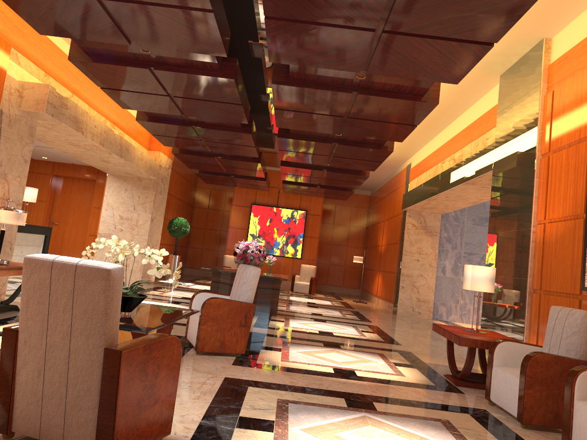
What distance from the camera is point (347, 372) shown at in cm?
529

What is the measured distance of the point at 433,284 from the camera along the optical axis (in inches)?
517

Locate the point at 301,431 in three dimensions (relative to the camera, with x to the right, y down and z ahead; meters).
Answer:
(0.05, 1.50, 3.28)

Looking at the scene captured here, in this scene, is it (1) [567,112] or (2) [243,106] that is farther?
(2) [243,106]

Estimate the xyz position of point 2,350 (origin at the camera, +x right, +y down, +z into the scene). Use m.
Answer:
(-1.48, 0.77, 2.59)

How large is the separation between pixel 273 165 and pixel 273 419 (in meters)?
14.2

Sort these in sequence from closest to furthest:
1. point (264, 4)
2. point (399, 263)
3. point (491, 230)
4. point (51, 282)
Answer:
point (51, 282) < point (264, 4) < point (491, 230) < point (399, 263)

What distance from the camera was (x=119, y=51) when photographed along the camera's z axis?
20.7 feet

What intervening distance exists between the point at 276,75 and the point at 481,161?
3.61m

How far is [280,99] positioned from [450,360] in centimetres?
402

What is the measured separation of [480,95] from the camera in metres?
8.52

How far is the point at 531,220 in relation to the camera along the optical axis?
19.8 feet

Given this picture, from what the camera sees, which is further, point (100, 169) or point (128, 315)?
point (100, 169)

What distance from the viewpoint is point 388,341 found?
8014 millimetres

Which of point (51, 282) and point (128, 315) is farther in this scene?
point (128, 315)

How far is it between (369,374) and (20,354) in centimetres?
366

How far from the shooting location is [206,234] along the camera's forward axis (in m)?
20.1

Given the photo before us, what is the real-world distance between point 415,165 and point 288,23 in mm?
8702

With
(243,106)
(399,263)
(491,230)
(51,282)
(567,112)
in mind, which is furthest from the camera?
(399,263)

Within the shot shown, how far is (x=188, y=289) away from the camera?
13272 millimetres

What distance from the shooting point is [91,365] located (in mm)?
2415

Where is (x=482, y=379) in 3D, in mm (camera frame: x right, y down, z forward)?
(2035, 1933, 5457)

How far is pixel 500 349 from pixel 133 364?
3463mm
